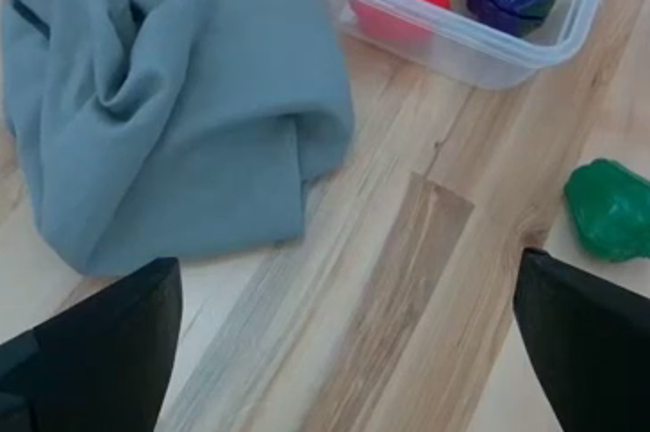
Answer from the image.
With respect to the fingers, the grey cloth seen at 181,108 is located on the left.
The approach-axis offset between the TCP and the grey cloth seen at 181,108 is 19.0 cm.
